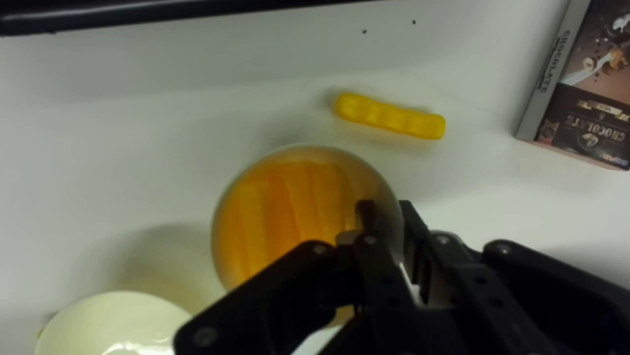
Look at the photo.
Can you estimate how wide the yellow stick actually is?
12 mm
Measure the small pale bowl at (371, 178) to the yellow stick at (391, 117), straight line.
30 mm
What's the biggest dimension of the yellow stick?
53 mm
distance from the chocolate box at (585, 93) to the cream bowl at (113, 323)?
238 mm
